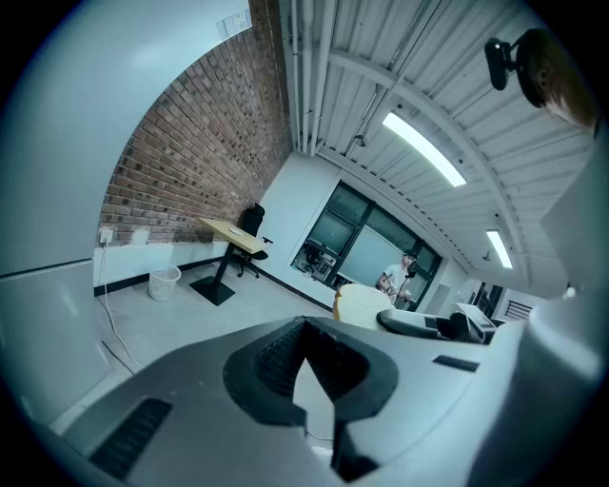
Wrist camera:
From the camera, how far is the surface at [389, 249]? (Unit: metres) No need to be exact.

3.3 meters

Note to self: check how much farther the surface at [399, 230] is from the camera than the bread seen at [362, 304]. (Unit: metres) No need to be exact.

3.2 meters

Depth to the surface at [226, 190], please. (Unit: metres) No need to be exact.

1.6 meters

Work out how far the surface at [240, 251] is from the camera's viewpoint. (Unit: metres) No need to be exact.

2.5 meters

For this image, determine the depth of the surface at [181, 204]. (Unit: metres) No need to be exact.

1.0 meters

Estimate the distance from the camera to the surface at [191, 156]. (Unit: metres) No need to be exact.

0.9 meters

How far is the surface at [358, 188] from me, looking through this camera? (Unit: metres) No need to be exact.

3.1 meters

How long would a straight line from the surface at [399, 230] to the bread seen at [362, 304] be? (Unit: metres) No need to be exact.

4.0 meters

